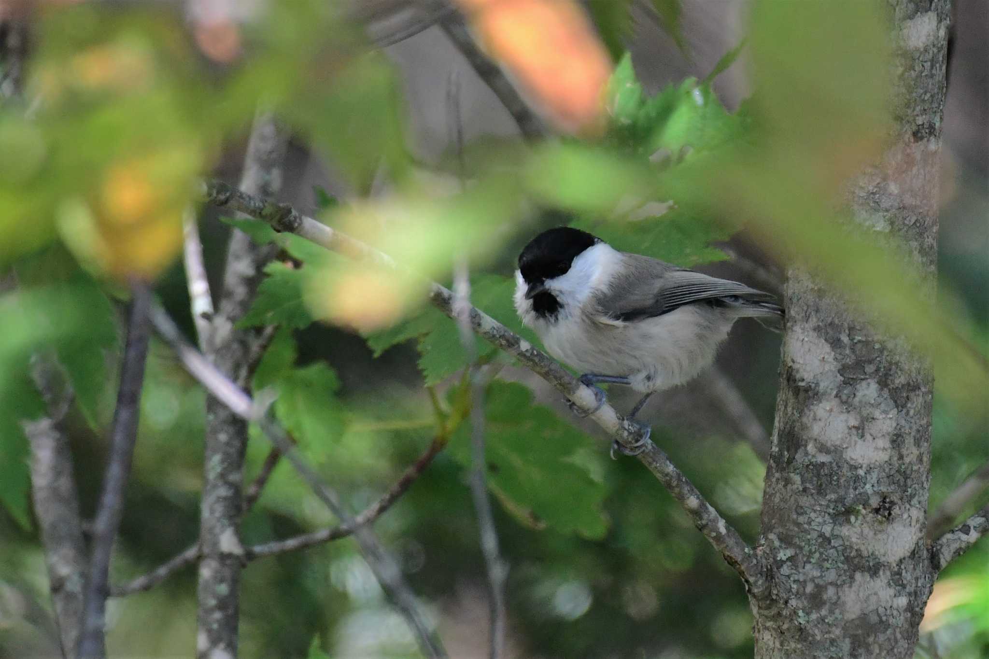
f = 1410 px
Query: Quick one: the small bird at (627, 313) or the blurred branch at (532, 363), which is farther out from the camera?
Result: the small bird
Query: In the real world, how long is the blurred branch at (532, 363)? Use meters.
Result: 0.218 m
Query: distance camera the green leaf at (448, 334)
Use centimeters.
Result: 50.0 cm
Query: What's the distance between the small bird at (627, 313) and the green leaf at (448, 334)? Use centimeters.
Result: 13.6 cm
